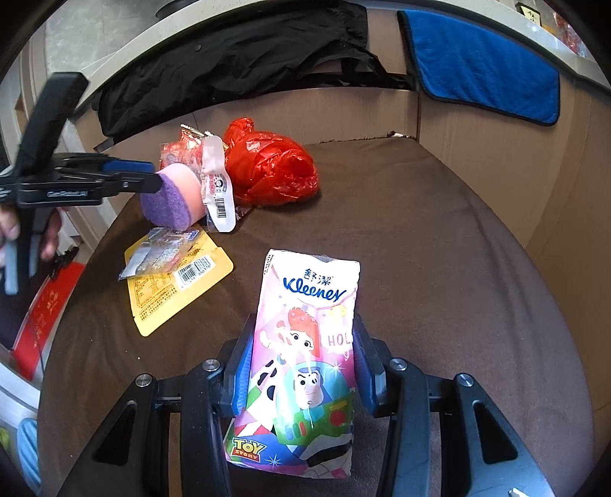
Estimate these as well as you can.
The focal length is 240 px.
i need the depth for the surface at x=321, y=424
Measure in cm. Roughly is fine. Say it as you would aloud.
seven centimetres
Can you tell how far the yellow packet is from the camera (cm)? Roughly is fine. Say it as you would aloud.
eighteen centimetres
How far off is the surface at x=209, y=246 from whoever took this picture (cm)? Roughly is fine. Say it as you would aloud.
twenty centimetres
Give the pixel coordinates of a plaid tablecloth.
not found
